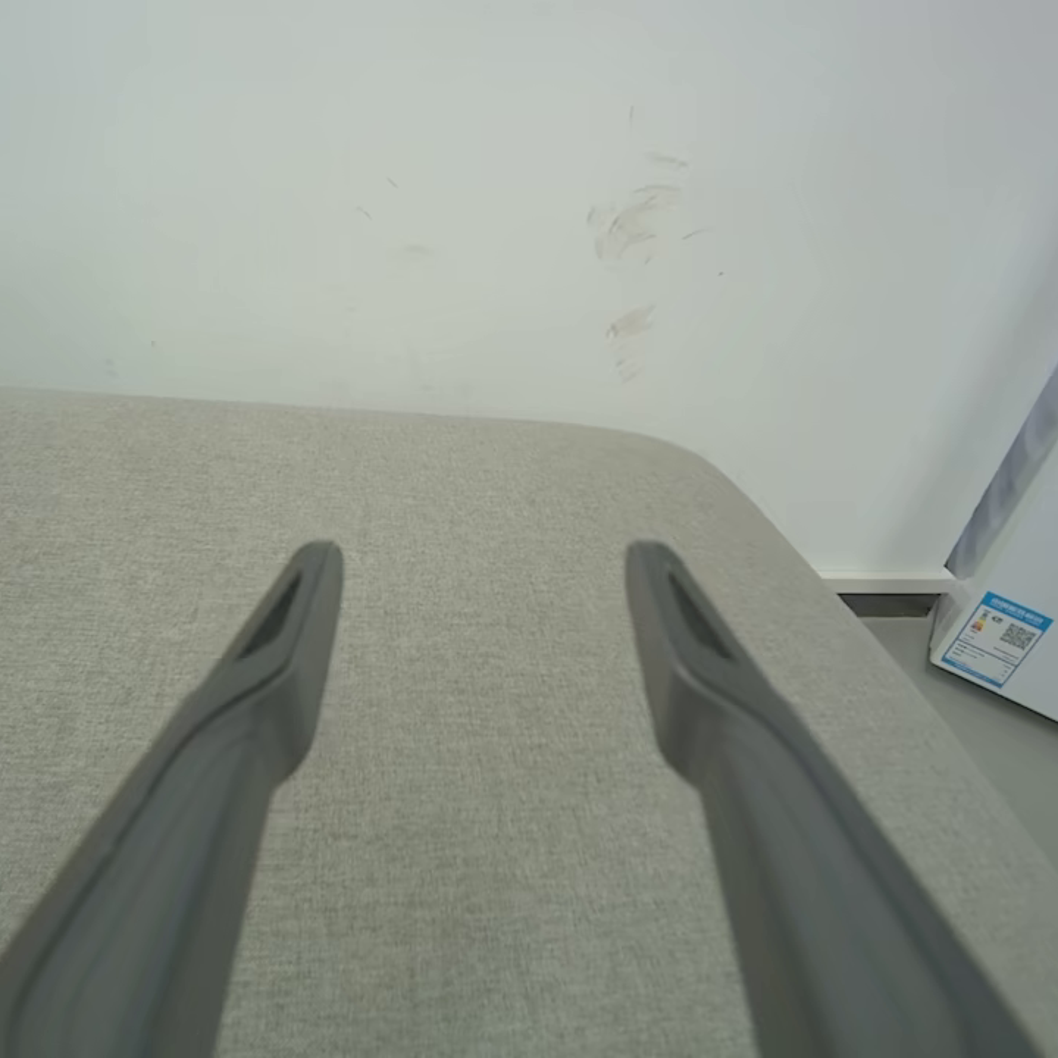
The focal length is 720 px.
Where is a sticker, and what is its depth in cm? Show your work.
Location: (999, 634)
Opposite edges: (968, 675), (1021, 606)
Apparent size = √((1021 - 968)² + (675 - 606)²) = 87 px
Real size ≈ 9.7 cm
Depth = focal length · real size / apparent size = 720 · 9.7 / 87 = 80.3 cm
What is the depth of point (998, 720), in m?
0.788
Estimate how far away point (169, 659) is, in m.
0.255
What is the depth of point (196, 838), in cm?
6.6
